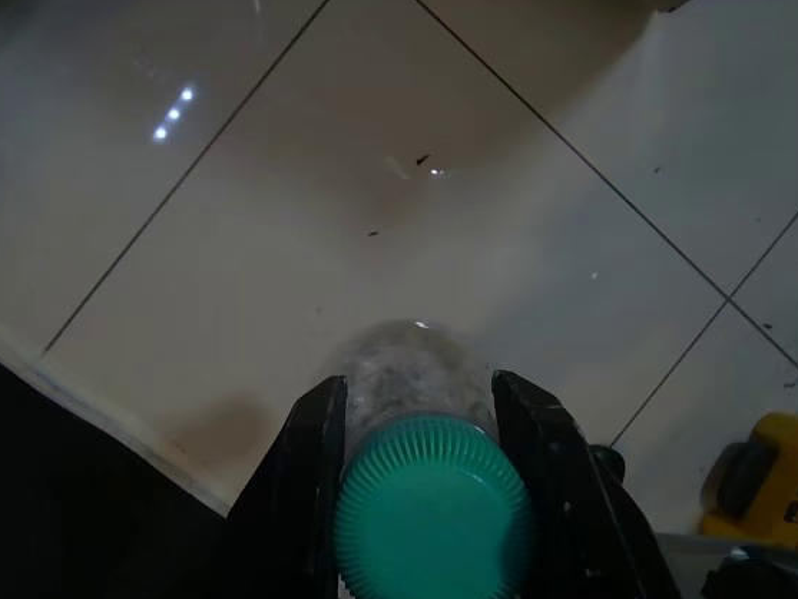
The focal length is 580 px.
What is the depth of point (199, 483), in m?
0.630
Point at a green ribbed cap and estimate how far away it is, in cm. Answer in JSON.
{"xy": [434, 512], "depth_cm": 7.6}
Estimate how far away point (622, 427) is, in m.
0.718
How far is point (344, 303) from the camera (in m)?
0.642
